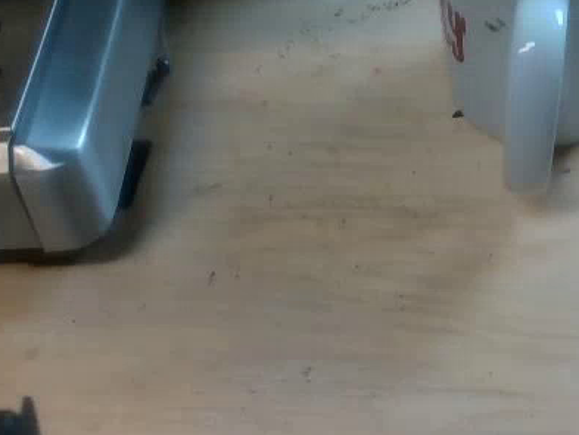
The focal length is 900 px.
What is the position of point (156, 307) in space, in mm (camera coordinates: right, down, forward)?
(-50, 34, 342)

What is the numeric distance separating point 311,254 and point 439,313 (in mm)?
56

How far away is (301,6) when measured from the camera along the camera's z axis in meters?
0.422

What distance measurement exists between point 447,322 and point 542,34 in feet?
0.331

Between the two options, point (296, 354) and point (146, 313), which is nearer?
point (296, 354)

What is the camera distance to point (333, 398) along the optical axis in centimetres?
30.3

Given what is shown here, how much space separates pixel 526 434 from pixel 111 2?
228 mm

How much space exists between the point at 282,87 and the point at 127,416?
0.517 ft

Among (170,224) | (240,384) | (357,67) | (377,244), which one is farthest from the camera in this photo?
(357,67)

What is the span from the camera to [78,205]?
1.107 feet

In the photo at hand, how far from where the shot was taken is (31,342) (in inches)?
13.62

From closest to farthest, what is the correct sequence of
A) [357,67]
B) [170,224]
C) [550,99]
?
[550,99]
[170,224]
[357,67]

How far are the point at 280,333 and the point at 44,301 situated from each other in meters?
0.098

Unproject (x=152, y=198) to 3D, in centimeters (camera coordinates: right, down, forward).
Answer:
(-5.6, -0.8, 37.5)

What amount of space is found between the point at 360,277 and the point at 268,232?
4.4cm

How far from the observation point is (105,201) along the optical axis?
343mm

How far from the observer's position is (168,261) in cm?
35.4

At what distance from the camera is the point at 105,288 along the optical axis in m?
0.353

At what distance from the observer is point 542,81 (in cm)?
27.8

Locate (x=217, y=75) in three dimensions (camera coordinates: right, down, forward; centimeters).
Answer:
(-3.2, -6.2, 40.8)

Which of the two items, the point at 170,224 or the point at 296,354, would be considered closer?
the point at 296,354

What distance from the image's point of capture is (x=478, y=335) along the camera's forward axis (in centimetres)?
30.4
